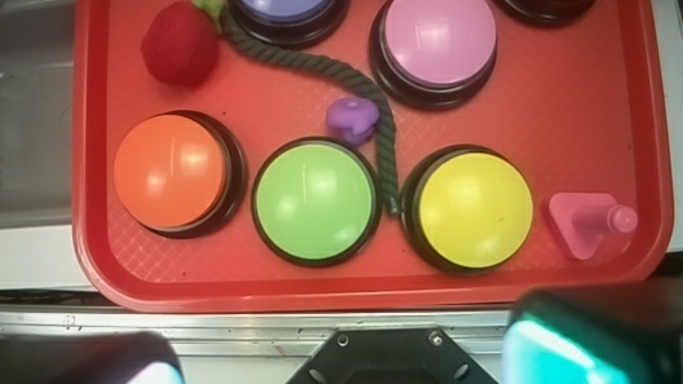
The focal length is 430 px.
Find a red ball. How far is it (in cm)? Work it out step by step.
Position in the image: (180, 45)
Edge pixels: (157, 81), (204, 14)
Apparent size = sqrt((204 - 157)^2 + (81 - 14)^2) = 82 px
Physical size: about 5.0 cm
Depth = focal length * physical size / apparent size = 430 * 5.0 / 82 = 26.2 cm
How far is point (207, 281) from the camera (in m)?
0.275
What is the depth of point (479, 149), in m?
0.265
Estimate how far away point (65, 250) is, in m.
0.279
